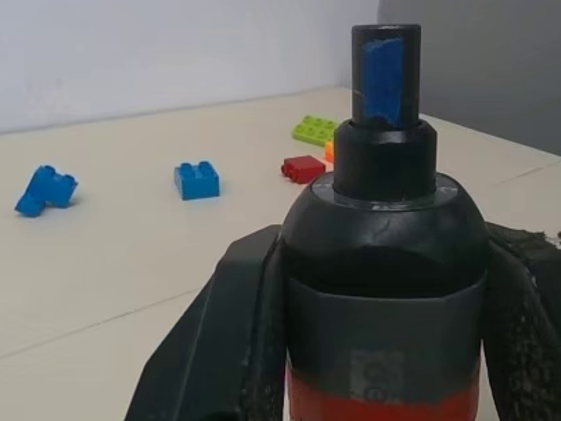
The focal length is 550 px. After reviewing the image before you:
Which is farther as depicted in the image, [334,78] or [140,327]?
[334,78]

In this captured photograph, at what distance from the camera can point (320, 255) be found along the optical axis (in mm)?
80

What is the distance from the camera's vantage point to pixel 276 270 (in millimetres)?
83

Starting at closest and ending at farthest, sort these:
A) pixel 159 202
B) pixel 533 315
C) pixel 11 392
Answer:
pixel 533 315, pixel 11 392, pixel 159 202

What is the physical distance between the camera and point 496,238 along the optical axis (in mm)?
82

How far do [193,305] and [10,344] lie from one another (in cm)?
25.6

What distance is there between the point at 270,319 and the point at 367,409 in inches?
0.90

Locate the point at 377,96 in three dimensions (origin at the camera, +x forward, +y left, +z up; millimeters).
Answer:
(76, -14, 16)

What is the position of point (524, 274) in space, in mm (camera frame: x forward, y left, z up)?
(71, -33, -9)

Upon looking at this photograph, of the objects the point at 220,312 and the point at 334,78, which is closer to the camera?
the point at 220,312

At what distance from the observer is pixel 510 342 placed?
0.07m

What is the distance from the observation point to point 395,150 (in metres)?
0.08

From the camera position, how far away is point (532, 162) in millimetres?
593

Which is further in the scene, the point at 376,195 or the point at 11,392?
the point at 11,392

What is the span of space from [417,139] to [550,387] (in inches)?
1.46

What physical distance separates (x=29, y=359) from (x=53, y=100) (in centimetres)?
42.9

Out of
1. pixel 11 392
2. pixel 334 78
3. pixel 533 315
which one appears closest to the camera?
pixel 533 315

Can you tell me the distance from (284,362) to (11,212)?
40.7 cm

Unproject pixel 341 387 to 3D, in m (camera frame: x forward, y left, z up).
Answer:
(0.084, -0.009, -0.027)

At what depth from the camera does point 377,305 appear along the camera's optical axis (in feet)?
0.25

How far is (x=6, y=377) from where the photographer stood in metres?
0.27

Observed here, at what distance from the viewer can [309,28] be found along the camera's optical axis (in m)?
0.81

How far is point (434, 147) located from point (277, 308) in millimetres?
33
